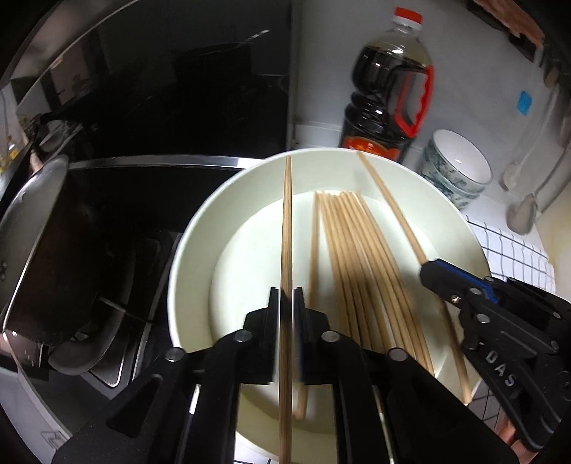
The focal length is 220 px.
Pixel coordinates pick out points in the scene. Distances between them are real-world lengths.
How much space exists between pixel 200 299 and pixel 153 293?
81 millimetres

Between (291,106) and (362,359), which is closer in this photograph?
(362,359)

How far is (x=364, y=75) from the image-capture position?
0.173 meters

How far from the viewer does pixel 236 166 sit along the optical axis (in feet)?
1.012

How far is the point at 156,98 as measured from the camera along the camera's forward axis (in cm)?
22.8

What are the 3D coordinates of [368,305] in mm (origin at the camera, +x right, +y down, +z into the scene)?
(75, 61, 185)

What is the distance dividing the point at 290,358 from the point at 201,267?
4.34 inches

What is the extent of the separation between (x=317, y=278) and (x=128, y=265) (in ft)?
0.616

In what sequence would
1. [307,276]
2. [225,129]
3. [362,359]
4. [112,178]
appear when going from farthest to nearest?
[112,178] > [225,129] > [307,276] > [362,359]

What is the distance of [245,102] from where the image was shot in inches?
9.21

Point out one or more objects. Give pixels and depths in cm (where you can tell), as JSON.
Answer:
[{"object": "single chopstick", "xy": [286, 228], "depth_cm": 15.0}, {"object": "dark sauce bottle", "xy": [378, 106], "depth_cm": 19.5}, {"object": "counter", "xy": [500, 213]}, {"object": "white plate", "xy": [200, 228], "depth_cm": 16.9}]

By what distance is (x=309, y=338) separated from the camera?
0.261ft

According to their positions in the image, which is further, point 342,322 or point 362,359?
point 342,322

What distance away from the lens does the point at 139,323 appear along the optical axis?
0.177 meters

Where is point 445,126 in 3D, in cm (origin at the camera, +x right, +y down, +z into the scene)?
(27.0, -19.1, 26.1)

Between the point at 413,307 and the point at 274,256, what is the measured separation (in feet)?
0.492

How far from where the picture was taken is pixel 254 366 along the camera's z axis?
69 mm

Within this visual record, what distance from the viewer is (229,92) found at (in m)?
0.222
